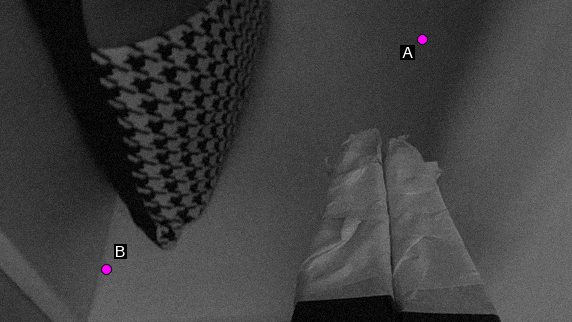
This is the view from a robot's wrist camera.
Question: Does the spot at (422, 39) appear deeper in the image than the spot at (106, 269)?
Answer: Yes

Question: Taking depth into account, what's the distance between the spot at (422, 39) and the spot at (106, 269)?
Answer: Around 54.7 cm

